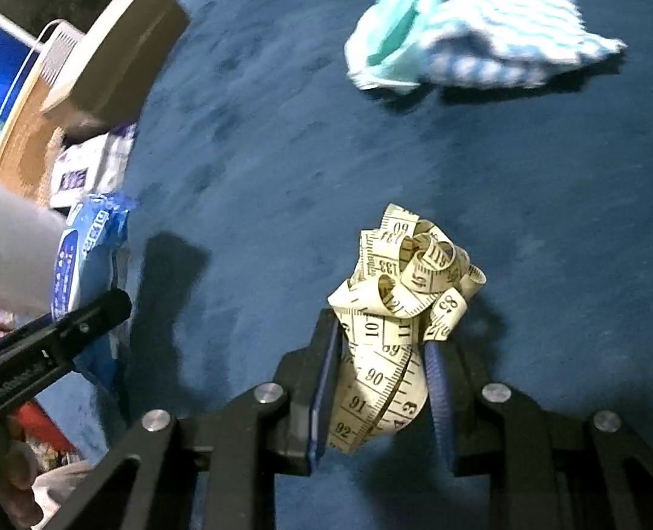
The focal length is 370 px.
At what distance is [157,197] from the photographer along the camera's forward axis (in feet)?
0.87

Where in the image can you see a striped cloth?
[474,25]

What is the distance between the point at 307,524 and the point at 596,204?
211mm

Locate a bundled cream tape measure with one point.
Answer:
[407,303]

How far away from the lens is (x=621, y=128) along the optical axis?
0.13 m

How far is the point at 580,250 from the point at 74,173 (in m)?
0.40

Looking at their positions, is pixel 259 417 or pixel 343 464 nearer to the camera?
pixel 259 417

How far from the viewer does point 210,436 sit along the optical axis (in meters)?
0.08

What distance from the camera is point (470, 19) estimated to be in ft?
0.46

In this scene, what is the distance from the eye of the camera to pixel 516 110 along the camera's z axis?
15.8cm

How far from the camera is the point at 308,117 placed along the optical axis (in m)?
0.22

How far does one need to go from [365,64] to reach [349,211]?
0.08 m

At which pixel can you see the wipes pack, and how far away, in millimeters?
(86, 261), 166 millimeters

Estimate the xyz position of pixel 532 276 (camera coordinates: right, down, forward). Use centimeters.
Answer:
(8.8, 0.6, 14.2)

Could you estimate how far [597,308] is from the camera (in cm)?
12.5

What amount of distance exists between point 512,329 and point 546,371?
0.02 meters

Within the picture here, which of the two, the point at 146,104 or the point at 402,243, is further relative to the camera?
the point at 146,104

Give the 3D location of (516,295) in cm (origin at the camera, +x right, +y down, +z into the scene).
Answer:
(8.0, 1.4, 14.3)

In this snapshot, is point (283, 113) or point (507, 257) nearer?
point (507, 257)

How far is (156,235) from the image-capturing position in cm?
25.3
